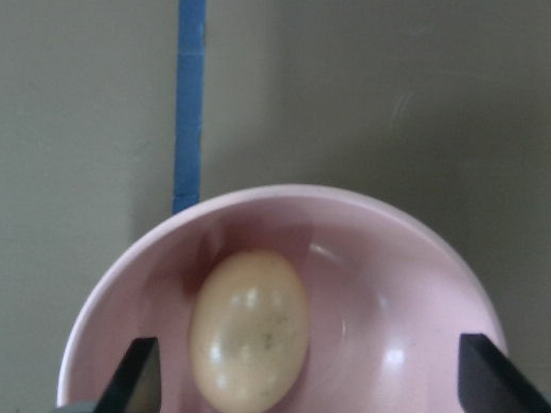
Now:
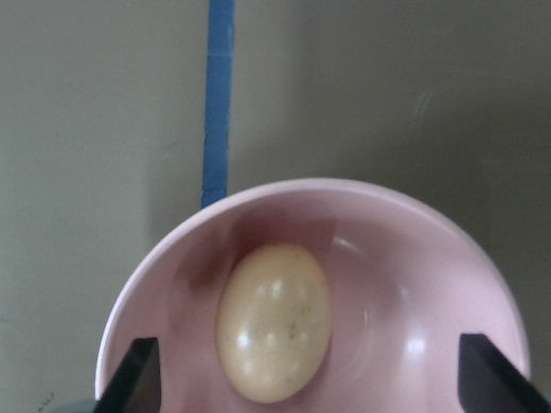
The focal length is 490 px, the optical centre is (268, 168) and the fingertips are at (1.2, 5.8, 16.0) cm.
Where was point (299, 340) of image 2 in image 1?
[275, 351]
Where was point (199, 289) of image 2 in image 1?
[172, 297]
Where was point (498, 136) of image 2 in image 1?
[477, 138]
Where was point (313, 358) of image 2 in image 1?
[290, 369]
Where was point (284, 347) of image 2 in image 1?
[260, 359]
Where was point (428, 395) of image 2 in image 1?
[408, 406]
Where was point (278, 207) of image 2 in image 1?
[253, 213]
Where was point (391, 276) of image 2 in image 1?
[369, 285]
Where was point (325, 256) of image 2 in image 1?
[302, 264]
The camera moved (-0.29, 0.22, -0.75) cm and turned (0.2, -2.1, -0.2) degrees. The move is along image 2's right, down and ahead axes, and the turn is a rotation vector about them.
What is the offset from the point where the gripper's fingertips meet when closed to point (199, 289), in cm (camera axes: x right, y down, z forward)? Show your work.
In image 1: (172, 297)
Lens distortion: small
With the camera's turn undone = (172, 297) rotated by (-0.2, 2.1, 0.2) degrees = (190, 298)
Disparity in x = 190 - 199 = -9 px, too small to triangulate
Depth by eye ~ 19.0 cm
Right of the camera = (x - centre x) * depth / focal length = (199 - 268) * 19.0 / 490 = -2.7 cm
Down from the camera = (y - centre y) * depth / focal length = (289 - 168) * 19.0 / 490 = 4.7 cm
Offset = (right, down, depth) - fingertips = (-2.7, 4.7, 19.0) - (1.2, 5.8, 16.0) = (-3.9, -1.1, 3.0) cm
If I closed now, would that point be between the fingertips? no
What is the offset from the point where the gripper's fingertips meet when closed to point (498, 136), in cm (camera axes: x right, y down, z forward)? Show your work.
In image 1: (477, 138)
Lens distortion: small
With the camera's turn undone = (477, 138) rotated by (-0.2, 2.1, 0.2) degrees = (499, 140)
Disparity in y = 140 - 136 = 4 px, too small to triangulate
Depth by eye ~ 20.0 cm
Right of the camera = (x - centre x) * depth / focal length = (498 - 268) * 20.0 / 490 = 9.4 cm
Down from the camera = (y - centre y) * depth / focal length = (136 - 168) * 20.0 / 490 = -1.3 cm
Offset = (right, down, depth) - fingertips = (9.4, -1.3, 20.0) - (1.2, 5.8, 16.0) = (8.2, -7.1, 4.0) cm
If I closed now, would that point be between the fingertips? no
